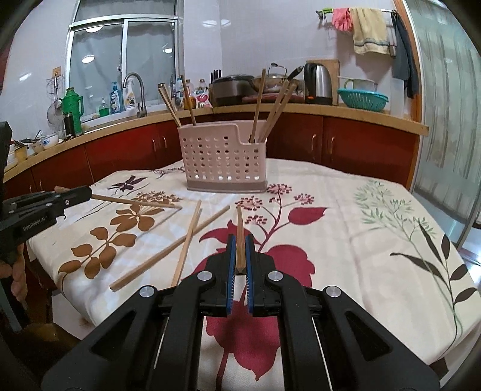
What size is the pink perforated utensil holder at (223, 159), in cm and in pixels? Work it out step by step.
Real size: about 15.2 cm
Edges: (221, 121), (224, 193)
Apparent size = sqrt((224 - 221)^2 + (193 - 121)^2) = 72 px
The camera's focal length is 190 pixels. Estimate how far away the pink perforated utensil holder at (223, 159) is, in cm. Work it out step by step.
Depth = focal length * real size / apparent size = 190 * 15.2 / 72 = 40.1 cm
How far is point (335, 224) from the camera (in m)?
0.28
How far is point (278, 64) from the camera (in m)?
1.20
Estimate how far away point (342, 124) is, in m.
0.59
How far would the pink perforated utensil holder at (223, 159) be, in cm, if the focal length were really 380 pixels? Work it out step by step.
Depth = focal length * real size / apparent size = 380 * 15.2 / 72 = 80.2 cm
